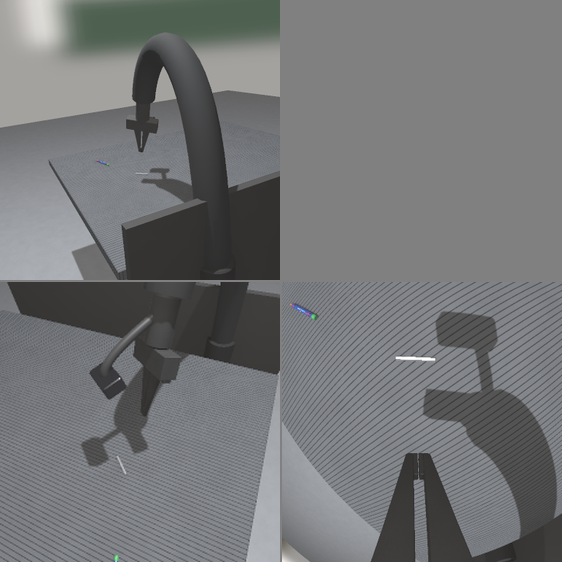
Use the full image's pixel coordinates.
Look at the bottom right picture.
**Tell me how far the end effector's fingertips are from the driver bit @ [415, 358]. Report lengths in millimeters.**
Approximately 129 mm.

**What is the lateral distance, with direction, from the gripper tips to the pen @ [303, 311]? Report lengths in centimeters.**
About 17.5 cm to the left, I think.

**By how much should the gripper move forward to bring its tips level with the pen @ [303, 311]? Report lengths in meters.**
Roughly 0.183 m ahead of the tips.

